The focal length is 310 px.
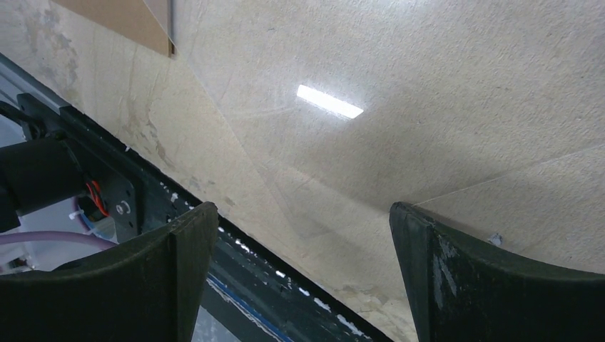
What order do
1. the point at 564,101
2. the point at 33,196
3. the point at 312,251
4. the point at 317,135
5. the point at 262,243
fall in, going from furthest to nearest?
1. the point at 33,196
2. the point at 262,243
3. the point at 312,251
4. the point at 317,135
5. the point at 564,101

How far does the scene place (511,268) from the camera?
7.0 cm

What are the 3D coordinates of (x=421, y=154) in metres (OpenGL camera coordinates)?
(0.046, 0.009, -0.125)

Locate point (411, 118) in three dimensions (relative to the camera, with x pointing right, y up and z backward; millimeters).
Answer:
(40, 23, -121)

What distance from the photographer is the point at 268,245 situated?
0.200 m

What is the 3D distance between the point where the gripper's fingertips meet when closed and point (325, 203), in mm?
16

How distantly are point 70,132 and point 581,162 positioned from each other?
361mm

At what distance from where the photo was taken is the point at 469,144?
11.4 centimetres

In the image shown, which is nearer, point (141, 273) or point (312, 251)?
point (141, 273)

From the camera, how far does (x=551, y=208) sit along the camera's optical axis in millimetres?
108

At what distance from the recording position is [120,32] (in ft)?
0.619

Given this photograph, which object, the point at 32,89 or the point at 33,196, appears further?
the point at 32,89

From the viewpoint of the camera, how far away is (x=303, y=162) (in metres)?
0.158

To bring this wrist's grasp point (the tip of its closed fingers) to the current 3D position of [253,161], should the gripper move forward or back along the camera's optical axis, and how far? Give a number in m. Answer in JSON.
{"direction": "forward", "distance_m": 0.026}

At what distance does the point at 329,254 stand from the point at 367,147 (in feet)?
0.227

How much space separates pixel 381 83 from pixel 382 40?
0.016 meters

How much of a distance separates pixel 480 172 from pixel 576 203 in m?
0.031

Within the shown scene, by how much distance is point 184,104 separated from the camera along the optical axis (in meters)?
0.187

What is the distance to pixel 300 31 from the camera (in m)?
0.130

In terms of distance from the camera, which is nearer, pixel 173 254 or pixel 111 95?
pixel 173 254

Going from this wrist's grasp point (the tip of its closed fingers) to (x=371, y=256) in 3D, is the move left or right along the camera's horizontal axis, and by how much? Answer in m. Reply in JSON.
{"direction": "right", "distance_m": 0.034}

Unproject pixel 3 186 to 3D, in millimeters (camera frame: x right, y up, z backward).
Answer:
(-249, -8, -251)

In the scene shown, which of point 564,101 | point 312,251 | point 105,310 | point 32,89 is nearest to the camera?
point 105,310

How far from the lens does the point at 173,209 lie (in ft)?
0.815

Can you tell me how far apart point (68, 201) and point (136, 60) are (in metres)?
0.267

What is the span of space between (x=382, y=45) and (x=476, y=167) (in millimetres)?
58

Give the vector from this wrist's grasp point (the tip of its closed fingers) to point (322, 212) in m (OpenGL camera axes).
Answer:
(0.009, -0.004, -0.015)
